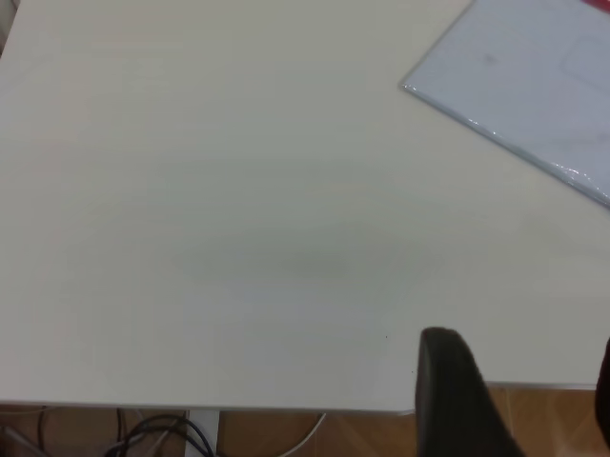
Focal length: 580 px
Input: Checking: how far is the surface at (x=279, y=271) from my camera right now?
Output: 49.7 centimetres
Input: Say the depth of the surface at (x=465, y=424).
Output: 8.9 centimetres
Input: Tell me the distance between the camera and the surface at (x=153, y=407).
Output: 44.8 centimetres
Input: Does the surface at (x=40, y=276) lie beyond 90 centimetres of the camera? (yes/no)
Output: no
Input: Estimate the camera's range to the surface at (x=410, y=387).
Output: 45.8 centimetres
Input: What is the depth value of the surface at (x=579, y=121)?
Output: 57.1 centimetres
